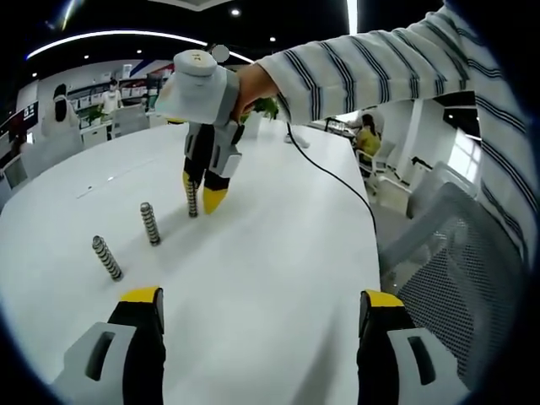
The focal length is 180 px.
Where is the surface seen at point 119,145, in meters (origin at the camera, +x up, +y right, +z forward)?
(0.291, -0.654, 0.558)

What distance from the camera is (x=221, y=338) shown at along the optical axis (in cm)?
12.1

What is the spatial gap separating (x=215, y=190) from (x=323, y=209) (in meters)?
0.204

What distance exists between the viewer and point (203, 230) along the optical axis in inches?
9.12

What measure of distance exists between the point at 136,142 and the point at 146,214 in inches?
27.21

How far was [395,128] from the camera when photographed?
3395mm

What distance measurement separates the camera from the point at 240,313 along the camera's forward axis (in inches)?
5.73

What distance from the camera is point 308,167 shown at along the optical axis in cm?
51.7

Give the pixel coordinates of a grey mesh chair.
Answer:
(456, 245)

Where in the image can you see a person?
(369, 139)

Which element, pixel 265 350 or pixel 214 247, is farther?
pixel 214 247

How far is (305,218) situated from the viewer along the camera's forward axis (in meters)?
0.289

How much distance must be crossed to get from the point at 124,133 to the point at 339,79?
2542 millimetres

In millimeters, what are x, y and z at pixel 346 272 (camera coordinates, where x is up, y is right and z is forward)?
(-80, 103, 202)

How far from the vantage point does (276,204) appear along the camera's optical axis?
1.026 ft

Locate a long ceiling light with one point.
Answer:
(118, 33)

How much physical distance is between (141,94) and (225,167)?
5.911 meters

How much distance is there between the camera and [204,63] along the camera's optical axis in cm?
9.8

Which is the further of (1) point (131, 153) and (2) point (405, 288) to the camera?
(1) point (131, 153)

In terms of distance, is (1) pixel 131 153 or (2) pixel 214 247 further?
(1) pixel 131 153
